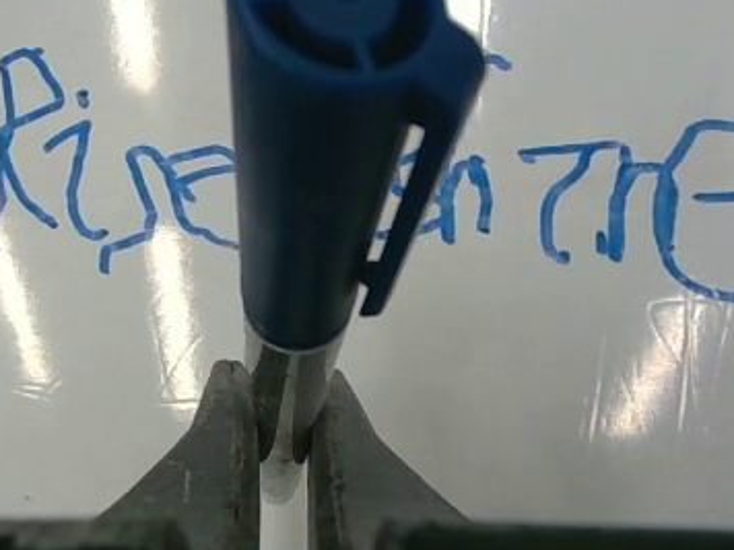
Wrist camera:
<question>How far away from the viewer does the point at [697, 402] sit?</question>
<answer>195 mm</answer>
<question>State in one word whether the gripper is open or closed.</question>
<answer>Closed</answer>
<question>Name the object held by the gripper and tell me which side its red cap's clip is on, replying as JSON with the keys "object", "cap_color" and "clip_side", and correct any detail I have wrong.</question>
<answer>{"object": "marker", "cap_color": "dark blue, not red", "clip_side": "right"}</answer>
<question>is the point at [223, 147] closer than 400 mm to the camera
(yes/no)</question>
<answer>Yes</answer>
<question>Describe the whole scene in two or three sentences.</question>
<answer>A gripper with dark grey fingers holds a marker with a dark blue cap and a clip in front of a glossy white surface, apparently a whiteboard. Large blue handwriting runs across the surface, partly hidden behind the marker. Bright streaks of light reflect off the surface.</answer>
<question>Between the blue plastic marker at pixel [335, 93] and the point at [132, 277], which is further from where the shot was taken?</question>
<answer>The point at [132, 277]</answer>
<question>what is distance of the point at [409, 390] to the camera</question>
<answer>204 mm</answer>
